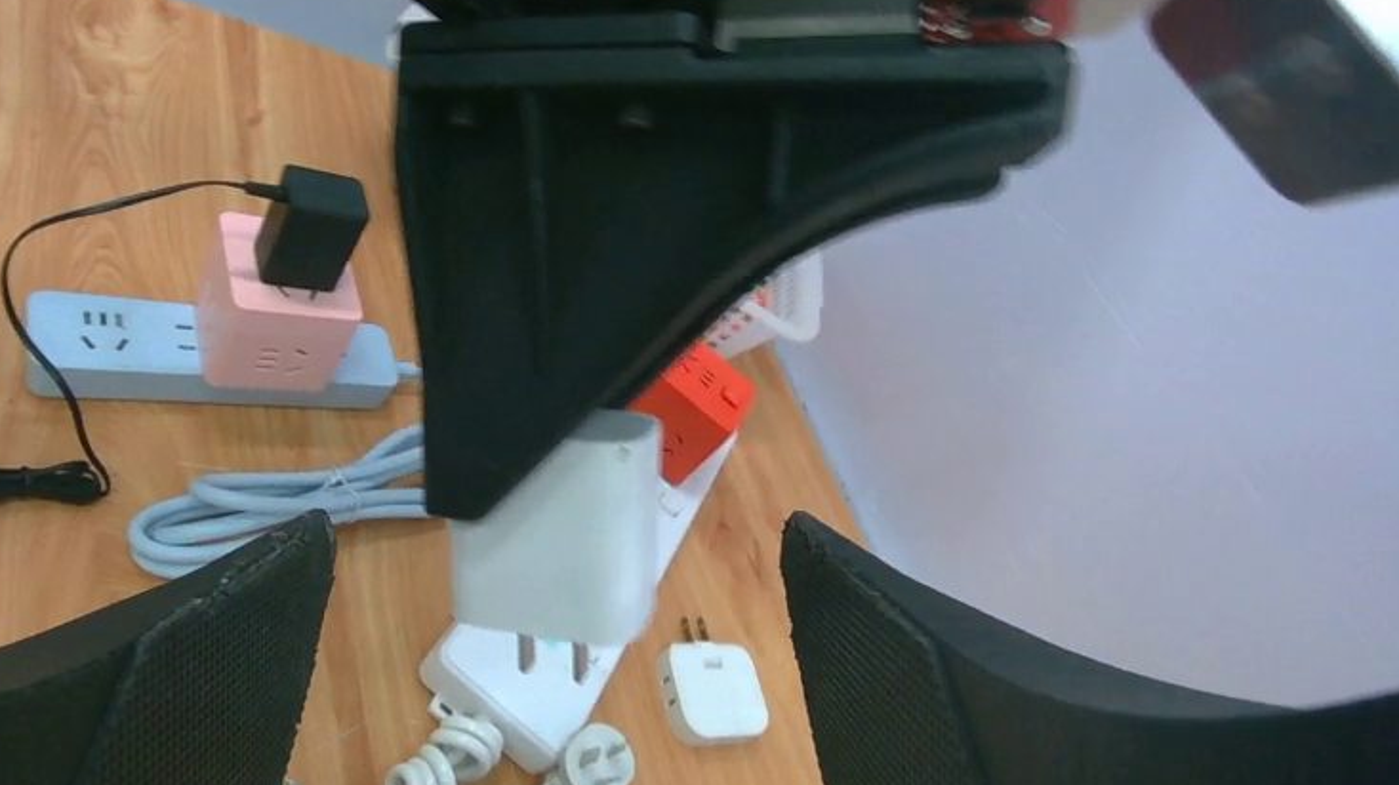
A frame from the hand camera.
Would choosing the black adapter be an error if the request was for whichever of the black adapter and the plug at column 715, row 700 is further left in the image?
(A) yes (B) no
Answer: (B) no
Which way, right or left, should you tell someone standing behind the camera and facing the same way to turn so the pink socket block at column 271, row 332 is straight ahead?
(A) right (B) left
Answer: (B) left
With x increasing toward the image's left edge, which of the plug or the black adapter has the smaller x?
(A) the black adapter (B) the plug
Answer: (B) the plug
